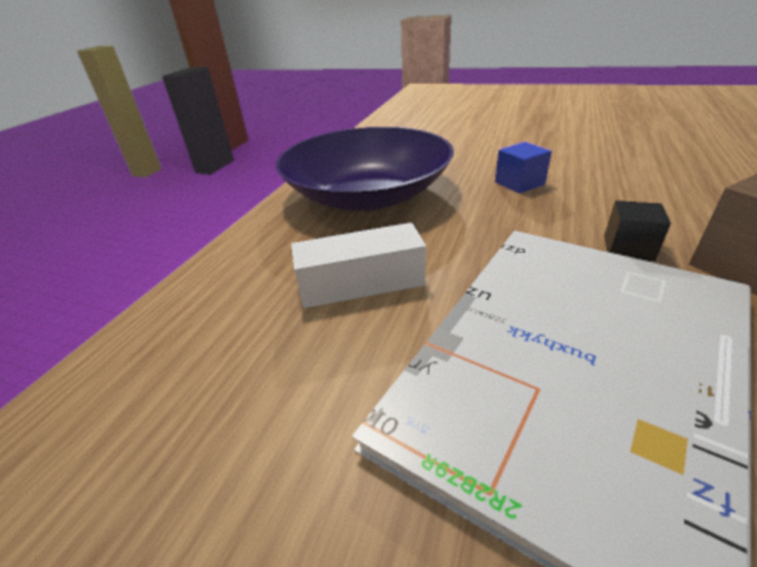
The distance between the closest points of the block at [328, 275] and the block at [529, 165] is 14 centimeters.
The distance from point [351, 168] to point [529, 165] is 17 centimeters.
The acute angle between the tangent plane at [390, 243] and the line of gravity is 89°.
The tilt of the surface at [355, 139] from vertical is 35°.
